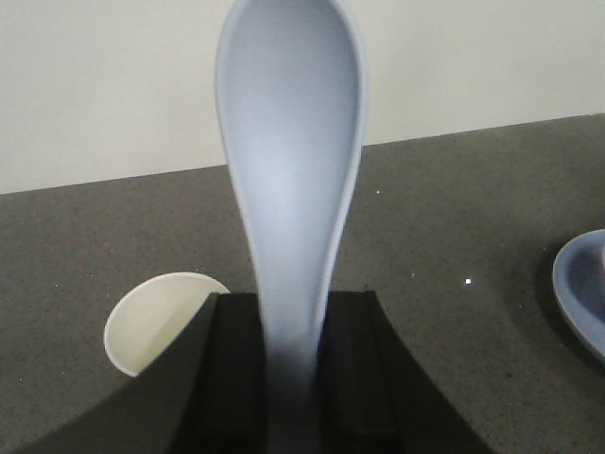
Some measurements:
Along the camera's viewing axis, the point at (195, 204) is 62.5 cm out.
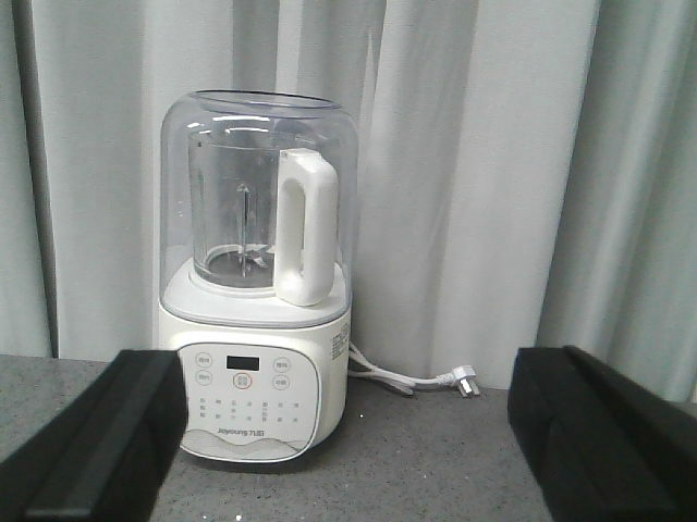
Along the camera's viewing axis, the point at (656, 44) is 61.2 cm out.
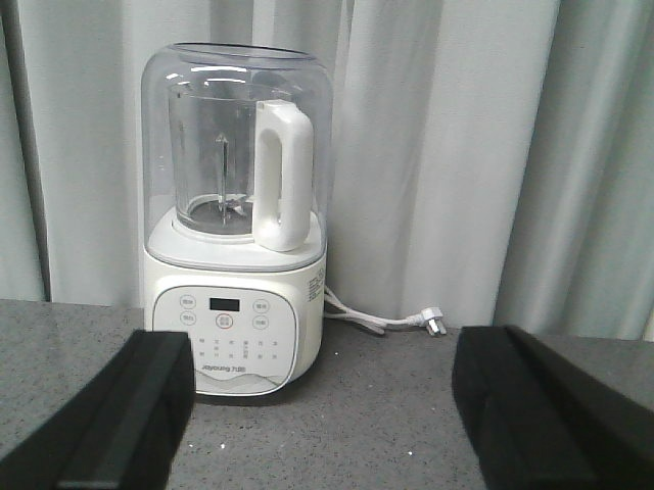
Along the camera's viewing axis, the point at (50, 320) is 67.9 cm out.
